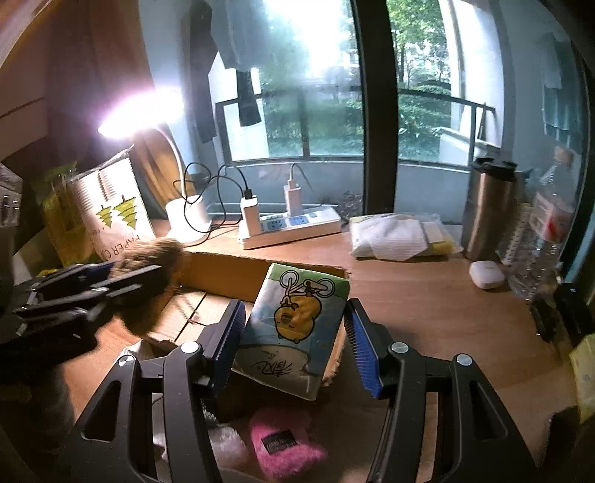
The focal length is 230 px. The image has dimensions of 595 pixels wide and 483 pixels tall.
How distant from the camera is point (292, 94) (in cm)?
43.7

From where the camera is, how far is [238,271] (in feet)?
0.902

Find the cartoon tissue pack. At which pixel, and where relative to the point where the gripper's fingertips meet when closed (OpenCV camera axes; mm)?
[294, 327], offset (-1, 3, -28)

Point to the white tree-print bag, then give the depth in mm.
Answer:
(111,219), 329 mm

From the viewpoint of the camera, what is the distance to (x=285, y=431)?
0.429ft

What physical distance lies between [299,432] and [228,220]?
0.449 metres

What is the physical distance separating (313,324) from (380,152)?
17.02 inches

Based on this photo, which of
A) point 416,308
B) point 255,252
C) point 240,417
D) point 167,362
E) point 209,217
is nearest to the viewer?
point 167,362

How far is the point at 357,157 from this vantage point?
1.642ft

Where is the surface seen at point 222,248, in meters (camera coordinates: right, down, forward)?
(-0.135, 0.011, 0.418)

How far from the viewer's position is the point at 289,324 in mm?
102

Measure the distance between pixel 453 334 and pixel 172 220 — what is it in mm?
534

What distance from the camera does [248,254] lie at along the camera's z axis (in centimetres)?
39.4

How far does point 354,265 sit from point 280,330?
0.257m

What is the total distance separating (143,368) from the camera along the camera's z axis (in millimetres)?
61

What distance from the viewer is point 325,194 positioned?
0.567 meters

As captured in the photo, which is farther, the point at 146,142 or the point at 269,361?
the point at 146,142

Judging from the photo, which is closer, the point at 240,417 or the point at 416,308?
the point at 240,417

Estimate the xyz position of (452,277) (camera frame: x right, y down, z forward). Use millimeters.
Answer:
(235, 53, 280)
